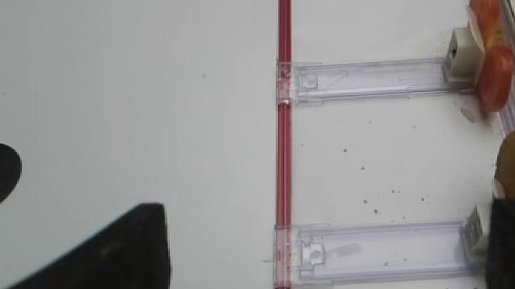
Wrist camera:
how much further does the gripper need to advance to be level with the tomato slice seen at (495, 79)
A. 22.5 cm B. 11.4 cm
A. 22.5 cm
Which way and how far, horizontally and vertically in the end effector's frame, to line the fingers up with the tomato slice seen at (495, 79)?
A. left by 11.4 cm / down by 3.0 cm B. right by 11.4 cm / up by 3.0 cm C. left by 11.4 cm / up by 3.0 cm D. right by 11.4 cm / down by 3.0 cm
D. right by 11.4 cm / down by 3.0 cm
